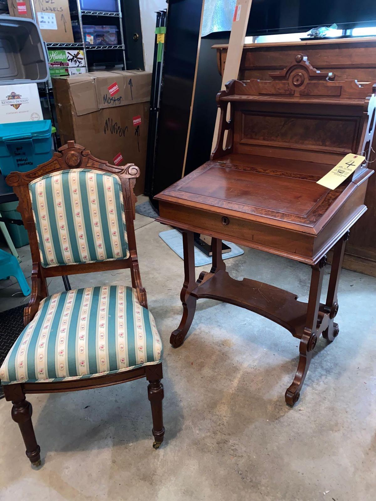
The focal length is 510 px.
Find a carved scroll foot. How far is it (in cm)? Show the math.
Location: (302, 367)
Edges: (290, 406), (313, 332)
Size in pixels = sqrt((313 - 290)**2 + (406 - 332)**2) = 77 px
Physical size ~ 30.2 cm
Depth = focal length * physical size / size in pixels = 510 * 30.2 / 77 = 200.0 cm
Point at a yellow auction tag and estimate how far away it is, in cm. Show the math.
Location: (341, 171)
Edges: (323, 186), (360, 155)
Size in pixels = sqrt((360 - 323)**2 + (186 - 155)**2) = 48 px
Physical size ~ 17.2 cm
Depth = focal length * physical size / size in pixels = 510 * 17.2 / 48 = 182.8 cm
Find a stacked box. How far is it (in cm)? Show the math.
Location: (66, 62)
Edges: (48, 62), (84, 62)
Size in pixels = 84 - 48 = 36 px
Physical size ~ 23.6 cm
Depth = focal length * physical size / size in pixels = 510 * 23.6 / 36 = 334.3 cm
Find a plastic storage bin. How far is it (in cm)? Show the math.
Location: (100, 35)
Edges: (84, 33), (117, 36)
Size in pixels = sqrt((117 - 84)**2 + (36 - 33)**2) = 33 px
Physical size ~ 23.4 cm
Depth = focal length * physical size / size in pixels = 510 * 23.4 / 33 = 361.6 cm
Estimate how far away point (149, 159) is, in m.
3.682
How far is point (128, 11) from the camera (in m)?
3.631
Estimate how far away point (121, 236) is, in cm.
195.0
